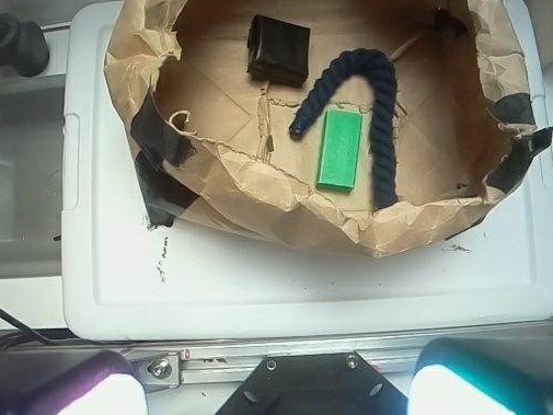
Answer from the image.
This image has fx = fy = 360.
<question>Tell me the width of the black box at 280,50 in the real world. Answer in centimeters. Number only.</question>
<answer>4.8</answer>
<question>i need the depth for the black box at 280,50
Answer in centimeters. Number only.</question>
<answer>27.0</answer>
